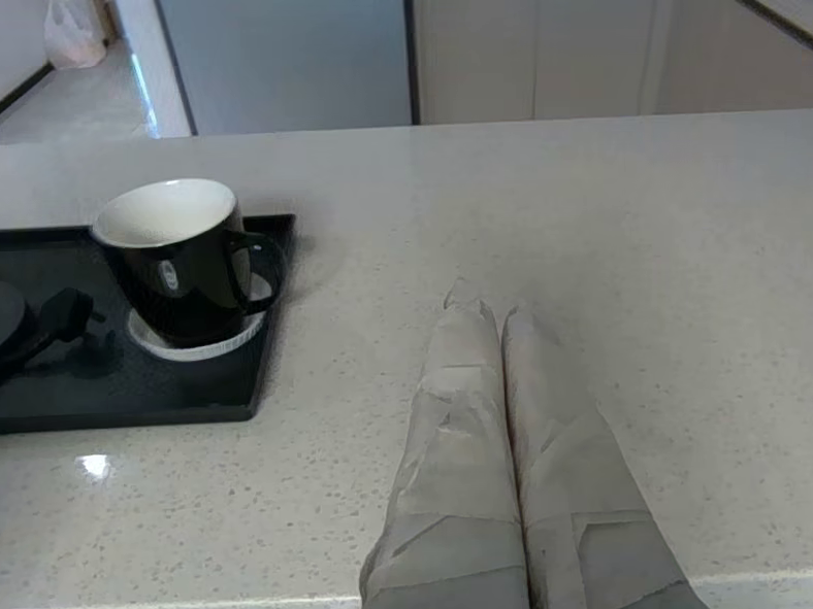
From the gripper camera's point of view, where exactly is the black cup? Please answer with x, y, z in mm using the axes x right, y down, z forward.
(-183, -96, 435)
